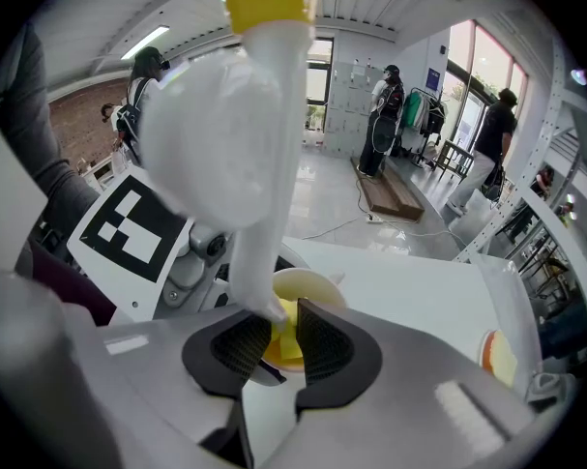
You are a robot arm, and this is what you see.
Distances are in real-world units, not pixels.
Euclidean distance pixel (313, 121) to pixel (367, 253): 3.25 meters
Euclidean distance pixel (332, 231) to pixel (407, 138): 2.89 meters
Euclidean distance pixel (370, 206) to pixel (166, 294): 1.84 meters
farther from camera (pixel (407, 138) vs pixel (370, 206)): Pixel (407, 138)
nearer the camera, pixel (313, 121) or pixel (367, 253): Pixel (367, 253)
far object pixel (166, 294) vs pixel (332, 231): Pixel (332, 231)
